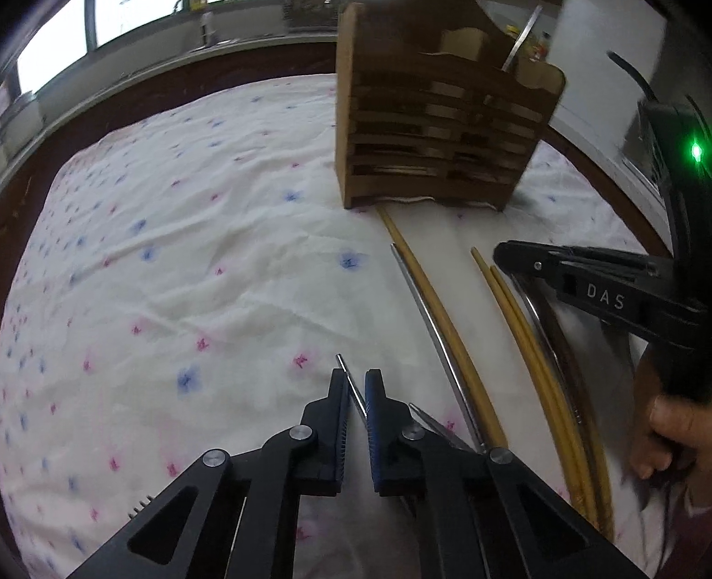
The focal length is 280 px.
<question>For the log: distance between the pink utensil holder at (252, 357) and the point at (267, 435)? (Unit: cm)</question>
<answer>Not visible</answer>
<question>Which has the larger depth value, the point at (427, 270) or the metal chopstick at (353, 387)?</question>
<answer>The point at (427, 270)</answer>
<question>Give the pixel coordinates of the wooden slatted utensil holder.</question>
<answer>(444, 125)</answer>
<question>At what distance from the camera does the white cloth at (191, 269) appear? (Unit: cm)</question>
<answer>Roughly 14.0 cm</answer>
